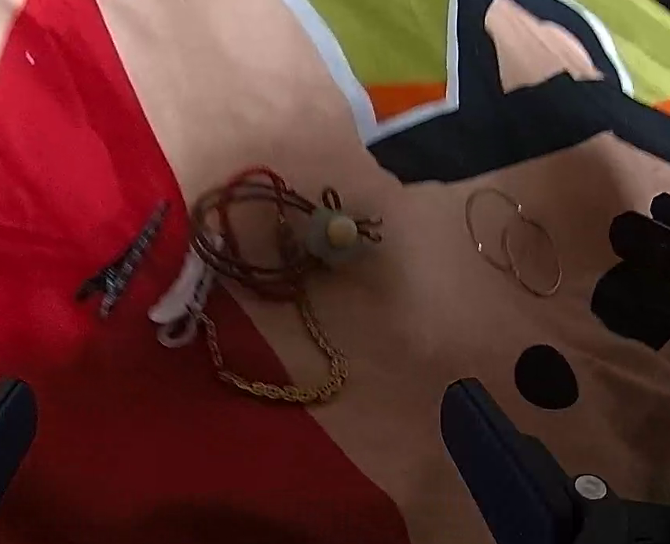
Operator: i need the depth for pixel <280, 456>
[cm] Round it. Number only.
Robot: 13
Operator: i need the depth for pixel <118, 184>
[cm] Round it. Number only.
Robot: 18
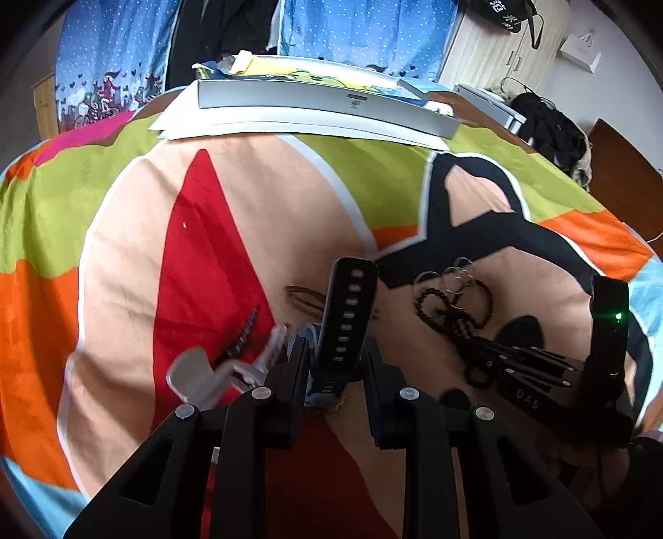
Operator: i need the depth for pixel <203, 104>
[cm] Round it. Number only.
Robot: 21
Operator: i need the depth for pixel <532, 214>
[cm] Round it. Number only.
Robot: 32
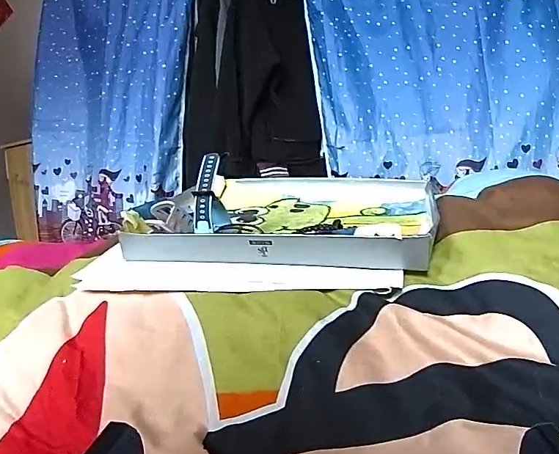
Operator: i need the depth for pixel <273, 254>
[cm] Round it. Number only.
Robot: 45
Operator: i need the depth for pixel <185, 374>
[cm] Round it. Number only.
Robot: 36
